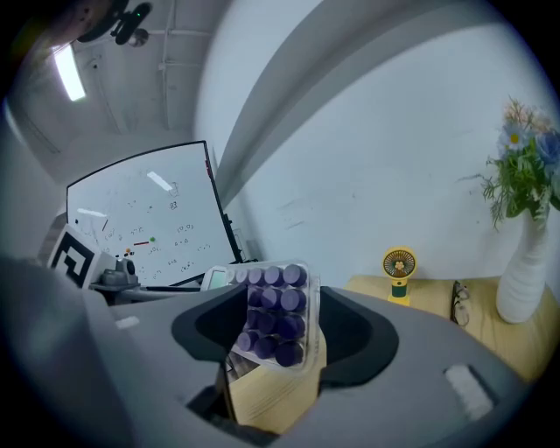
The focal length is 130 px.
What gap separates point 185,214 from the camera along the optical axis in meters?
0.67

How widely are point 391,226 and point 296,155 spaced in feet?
1.34

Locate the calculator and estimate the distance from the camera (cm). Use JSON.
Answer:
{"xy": [216, 279], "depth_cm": 12.9}

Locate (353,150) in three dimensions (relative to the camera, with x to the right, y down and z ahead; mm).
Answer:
(200, -199, 320)

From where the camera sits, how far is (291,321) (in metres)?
0.08

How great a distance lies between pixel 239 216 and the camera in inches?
45.17

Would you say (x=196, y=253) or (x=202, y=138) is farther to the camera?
(x=202, y=138)

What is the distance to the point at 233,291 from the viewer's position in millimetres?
77

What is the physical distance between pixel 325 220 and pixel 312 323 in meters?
0.41

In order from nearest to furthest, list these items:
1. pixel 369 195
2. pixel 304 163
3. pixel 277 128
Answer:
pixel 369 195, pixel 304 163, pixel 277 128

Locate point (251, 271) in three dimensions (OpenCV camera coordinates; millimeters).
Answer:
(-26, 44, 108)

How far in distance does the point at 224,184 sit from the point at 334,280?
113.0 cm

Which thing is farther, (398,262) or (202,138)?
(202,138)

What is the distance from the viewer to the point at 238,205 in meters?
1.10

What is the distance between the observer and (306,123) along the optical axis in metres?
0.40

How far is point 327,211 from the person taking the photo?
1.462ft

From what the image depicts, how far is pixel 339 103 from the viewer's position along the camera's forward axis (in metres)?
0.29

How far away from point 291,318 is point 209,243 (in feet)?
2.54
